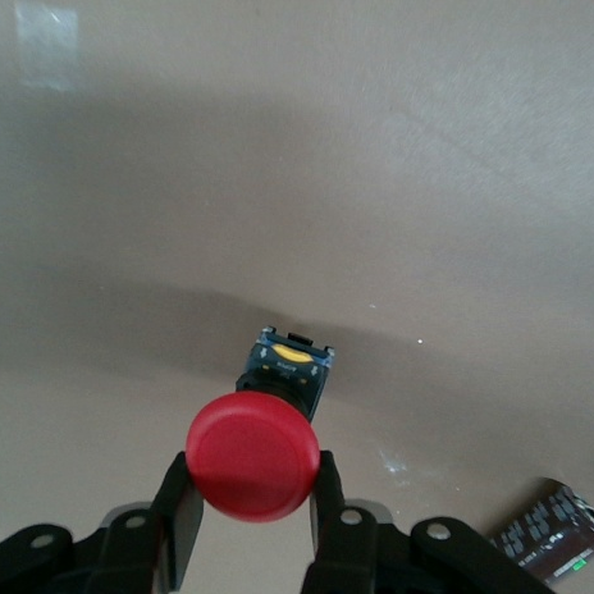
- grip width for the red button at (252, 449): 1.5 in
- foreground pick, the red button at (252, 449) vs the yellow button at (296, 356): The red button
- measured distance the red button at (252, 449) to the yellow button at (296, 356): 1.7 in
